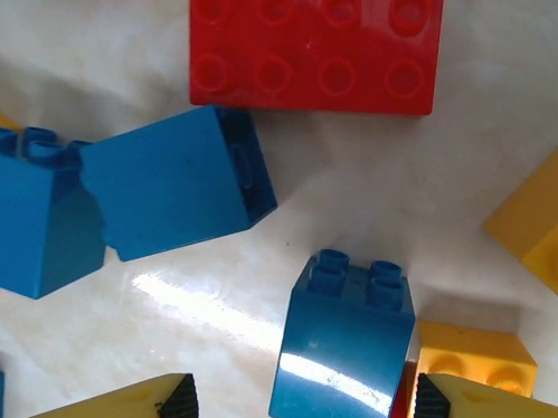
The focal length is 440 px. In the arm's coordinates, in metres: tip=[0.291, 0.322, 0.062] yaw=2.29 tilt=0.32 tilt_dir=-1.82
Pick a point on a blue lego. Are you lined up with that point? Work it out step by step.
Blue lego: pixel (350, 316)
Where the gripper would land: (320, 353)
Offset right in the image ≈ 0.007 m
Offset up in the image ≈ 0.011 m
Image right, in the arm's axes = (cos(yaw), sin(yaw)) = (cos(2.29), sin(2.29)) = (-0.659, 0.752)
Image up, in the arm's axes = (-sin(yaw), cos(yaw)) = (-0.752, -0.659)
Move = offset right × image right + offset up × image up = 0.007 × (-0.659, 0.752) + 0.011 × (-0.752, -0.659) = (-0.013, -0.002) m
Goal = tip + move = (0.291, 0.322) + (-0.013, -0.002) = (0.278, 0.320) m
Distance to move = √((-0.013)² + (-0.002)²) = 0.013 m
Lined up (within 0.02 m)? 0.013 < 0.02, so yes
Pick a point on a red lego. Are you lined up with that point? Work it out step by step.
Red lego: pixel (332, 43)
Where the gripper would land: (320, 353)
Offset right in the image ≈ 0.001 m
Offset up in the image ≈ 0.077 m
Image right, in the arm's axes = (cos(yaw), sin(yaw)) = (cos(2.29), sin(2.29)) = (-0.659, 0.752)
Image up, in the arm's axes = (-sin(yaw), cos(yaw)) = (-0.752, -0.659)
Move = offset right × image right + offset up × image up = 0.001 × (-0.659, 0.752) + 0.077 × (-0.752, -0.659) = (-0.059, -0.050) m
Goal = tip + move = (0.291, 0.322) + (-0.059, -0.050) = (0.232, 0.272) m
Distance to move = √((-0.059)² + (-0.050)²) = 0.077 m
Lined up (within 0.02 m)? 0.077 ≥ 0.02, so no
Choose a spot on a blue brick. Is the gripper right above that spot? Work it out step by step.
Blue brick: pixel (25, 224)
Where the gripper would land: (320, 353)
Offset right in the image ≈ -0.081 m
Offset up in the image ≈ 0.032 m
Image right, in the arm's axes = (cos(yaw), sin(yaw)) = (cos(2.29), sin(2.29)) = (-0.659, 0.752)
Image up, in the arm's axes = (-sin(yaw), cos(yaw)) = (-0.752, -0.659)
Move = offset right × image right + offset up × image up = -0.081 × (-0.659, 0.752) + 0.032 × (-0.752, -0.659) = (0.029, -0.082) m
Goal = tip + move = (0.291, 0.322) + (0.029, -0.082) = (0.320, 0.240) m
Distance to move = √(0.029² + (-0.082)²) = 0.087 m
Lined up (within 0.02 m)? 0.087 ≥ 0.02, so no
